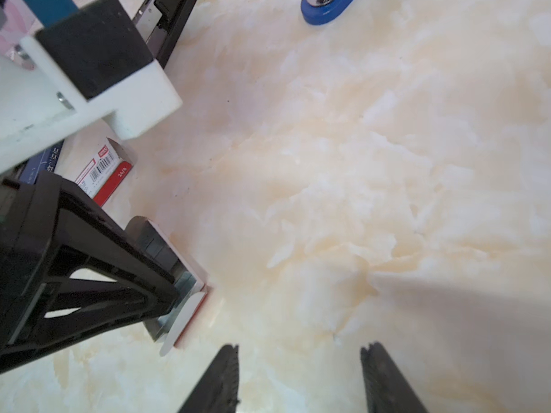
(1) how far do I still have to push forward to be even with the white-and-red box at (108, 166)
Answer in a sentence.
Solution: The forward offset of the white-and-red box at (108, 166) from the gripper's fingertips along the tool axis is 17.3 centimeters.
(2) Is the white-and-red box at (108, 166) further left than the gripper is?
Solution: Yes.
